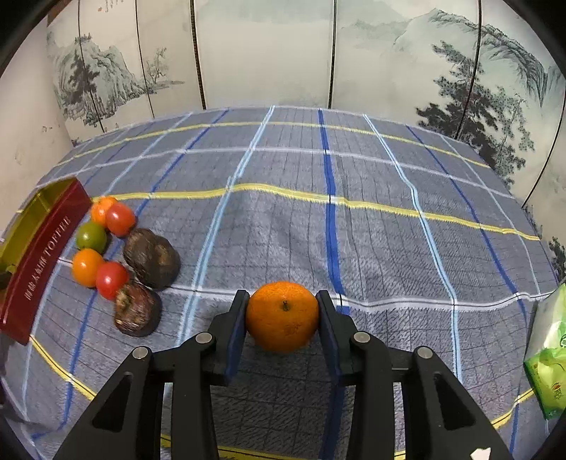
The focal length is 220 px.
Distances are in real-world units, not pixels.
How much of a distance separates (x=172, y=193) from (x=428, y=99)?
0.80m

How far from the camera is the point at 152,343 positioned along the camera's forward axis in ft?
0.39

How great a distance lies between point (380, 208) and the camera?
20.2 centimetres

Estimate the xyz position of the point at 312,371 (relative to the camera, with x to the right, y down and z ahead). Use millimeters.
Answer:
(19, 79, 113)

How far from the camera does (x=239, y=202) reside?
0.679 ft

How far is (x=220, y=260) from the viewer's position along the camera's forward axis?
165mm

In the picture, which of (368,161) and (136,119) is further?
(136,119)

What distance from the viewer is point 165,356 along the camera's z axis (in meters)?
0.07

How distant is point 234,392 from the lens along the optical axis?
10.3 centimetres

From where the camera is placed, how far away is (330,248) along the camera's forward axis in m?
0.17

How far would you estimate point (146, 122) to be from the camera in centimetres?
44.7

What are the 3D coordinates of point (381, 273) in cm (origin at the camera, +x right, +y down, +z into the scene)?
(7.7, 2.6, 15.4)

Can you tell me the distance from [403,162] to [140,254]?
33.5 cm

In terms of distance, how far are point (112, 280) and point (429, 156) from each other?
0.46 meters

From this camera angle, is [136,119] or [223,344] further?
[136,119]

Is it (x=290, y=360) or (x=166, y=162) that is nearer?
(x=290, y=360)

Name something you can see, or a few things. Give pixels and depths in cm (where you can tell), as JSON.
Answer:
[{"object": "green packet", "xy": [548, 354]}, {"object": "orange", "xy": [282, 315], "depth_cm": 9.5}, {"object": "blue-grey plaid tablecloth", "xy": [283, 230], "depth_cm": 18.3}]

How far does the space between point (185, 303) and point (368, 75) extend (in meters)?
0.81
